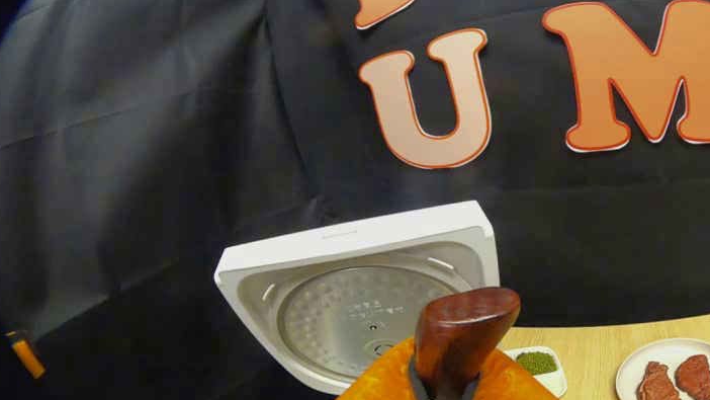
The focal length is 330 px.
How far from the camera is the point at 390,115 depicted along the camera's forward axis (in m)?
0.641

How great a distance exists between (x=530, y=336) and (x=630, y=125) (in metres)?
0.496

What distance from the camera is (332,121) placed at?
75.1 cm

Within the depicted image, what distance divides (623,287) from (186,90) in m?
1.017

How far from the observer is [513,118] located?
49.3cm

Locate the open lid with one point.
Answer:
(357, 296)

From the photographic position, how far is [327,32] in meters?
0.681

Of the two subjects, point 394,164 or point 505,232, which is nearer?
point 505,232

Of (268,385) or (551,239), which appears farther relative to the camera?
(268,385)

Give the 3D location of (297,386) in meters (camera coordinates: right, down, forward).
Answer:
(-0.191, 0.557, 0.737)

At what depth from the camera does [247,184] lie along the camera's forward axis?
724mm

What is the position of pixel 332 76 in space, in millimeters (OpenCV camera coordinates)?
(-66, -321, 712)

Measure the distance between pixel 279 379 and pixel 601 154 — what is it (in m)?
0.910

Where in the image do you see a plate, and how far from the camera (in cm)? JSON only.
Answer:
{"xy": [638, 354], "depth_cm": 31.5}

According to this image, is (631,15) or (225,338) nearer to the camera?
(631,15)

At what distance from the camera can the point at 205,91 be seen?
0.645 meters

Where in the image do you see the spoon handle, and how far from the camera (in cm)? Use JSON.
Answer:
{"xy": [461, 331], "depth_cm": 8.3}

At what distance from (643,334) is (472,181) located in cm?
49.0

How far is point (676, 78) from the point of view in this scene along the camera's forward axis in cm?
28.1

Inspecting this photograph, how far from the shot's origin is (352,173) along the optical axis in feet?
2.545
